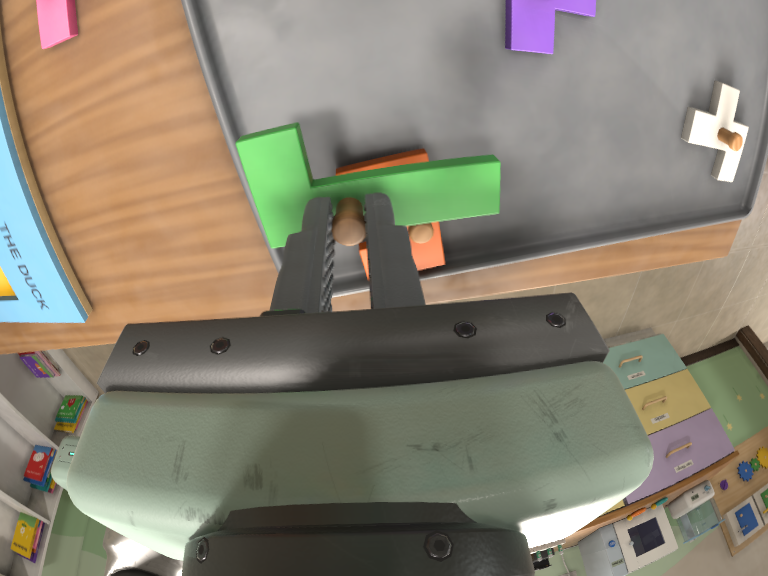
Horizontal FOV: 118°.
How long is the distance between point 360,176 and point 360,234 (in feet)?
0.091

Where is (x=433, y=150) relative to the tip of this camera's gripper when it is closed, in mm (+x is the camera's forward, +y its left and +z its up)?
(54, -45, 52)

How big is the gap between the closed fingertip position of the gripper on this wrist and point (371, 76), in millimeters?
89

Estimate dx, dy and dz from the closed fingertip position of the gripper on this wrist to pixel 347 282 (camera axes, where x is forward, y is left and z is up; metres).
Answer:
(0.107, 0.011, -0.028)

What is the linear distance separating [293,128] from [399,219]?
0.063m

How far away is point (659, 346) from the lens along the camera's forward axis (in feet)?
4.738

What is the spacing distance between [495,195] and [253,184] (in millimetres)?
109

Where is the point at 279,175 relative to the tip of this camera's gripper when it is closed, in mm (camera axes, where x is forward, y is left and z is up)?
(-10, 30, 16)

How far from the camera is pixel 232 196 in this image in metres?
0.226

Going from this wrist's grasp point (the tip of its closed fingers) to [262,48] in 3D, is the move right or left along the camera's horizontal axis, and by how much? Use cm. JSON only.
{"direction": "left", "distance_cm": 5.1}

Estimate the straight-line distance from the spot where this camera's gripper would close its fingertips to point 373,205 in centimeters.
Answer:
1.9

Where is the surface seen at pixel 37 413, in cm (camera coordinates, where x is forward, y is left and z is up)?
(128.1, 183.0, -66.3)

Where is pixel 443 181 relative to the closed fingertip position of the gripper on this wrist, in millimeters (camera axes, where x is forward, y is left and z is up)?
(-3, -41, 15)

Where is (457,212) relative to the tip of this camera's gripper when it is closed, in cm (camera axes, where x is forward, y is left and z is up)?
(0.8, -4.9, 0.3)

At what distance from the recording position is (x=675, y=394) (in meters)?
1.234

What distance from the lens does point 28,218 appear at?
189 mm

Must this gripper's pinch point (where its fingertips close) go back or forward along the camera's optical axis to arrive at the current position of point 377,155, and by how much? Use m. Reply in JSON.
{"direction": "forward", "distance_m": 0.054}

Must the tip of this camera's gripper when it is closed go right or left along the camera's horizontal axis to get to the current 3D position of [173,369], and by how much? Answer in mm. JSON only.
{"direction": "left", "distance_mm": 28}

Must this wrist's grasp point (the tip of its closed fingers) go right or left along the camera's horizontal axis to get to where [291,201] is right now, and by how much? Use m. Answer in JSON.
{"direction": "left", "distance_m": 0.026}

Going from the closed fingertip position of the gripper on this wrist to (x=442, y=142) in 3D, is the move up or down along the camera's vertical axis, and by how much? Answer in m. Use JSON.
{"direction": "up", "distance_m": 0.056}
